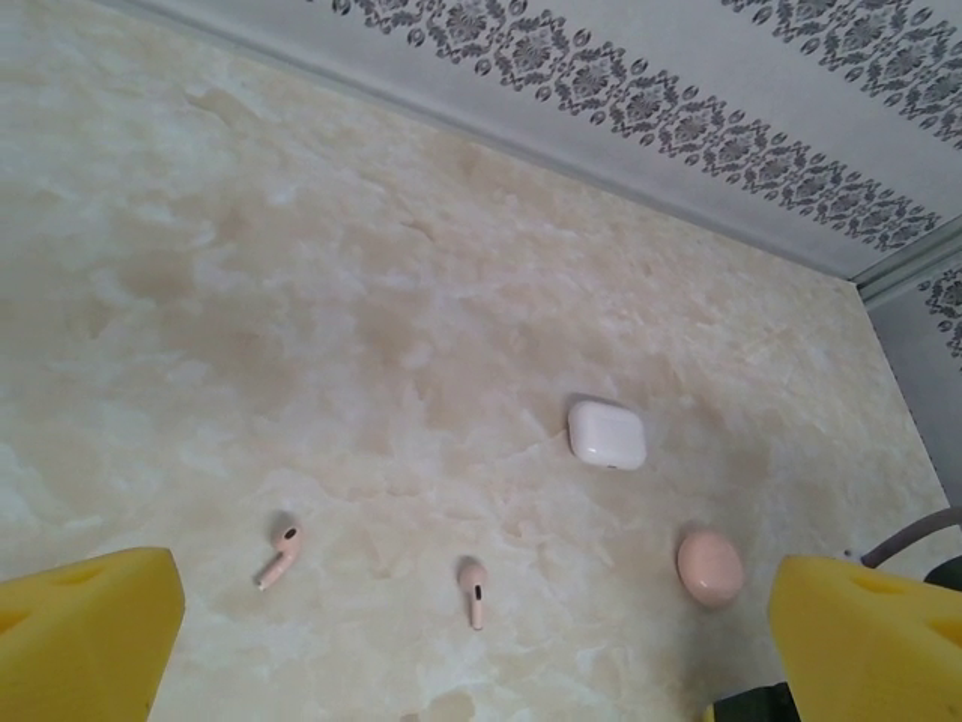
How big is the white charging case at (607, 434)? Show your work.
Actual size ≈ 4.4 cm
Opposite edges: (607, 403), (607, 467)
Size in the image = 467 - 403 = 64 px
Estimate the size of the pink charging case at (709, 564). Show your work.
Actual size ≈ 5.1 cm
Opposite edges: (709, 528), (709, 606)
Size in the image = 606 - 528 = 78 px
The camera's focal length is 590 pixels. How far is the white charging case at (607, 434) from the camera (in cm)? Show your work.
Distance = focal length · actual size / size in the image = 590 · 4.4 / 64 = 40.6 cm
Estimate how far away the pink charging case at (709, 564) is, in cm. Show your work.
Distance = focal length · actual size / size in the image = 590 · 5.1 / 78 = 38.6 cm
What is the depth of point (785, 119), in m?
0.551
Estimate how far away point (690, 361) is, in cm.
51.0
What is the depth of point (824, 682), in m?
0.077
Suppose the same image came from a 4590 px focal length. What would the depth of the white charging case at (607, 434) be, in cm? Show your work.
Distance = focal length · actual size / size in the image = 4590 · 4.4 / 64 = 315.6 cm
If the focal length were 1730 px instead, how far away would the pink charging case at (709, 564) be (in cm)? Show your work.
Distance = focal length · actual size / size in the image = 1730 · 5.1 / 78 = 113.1 cm
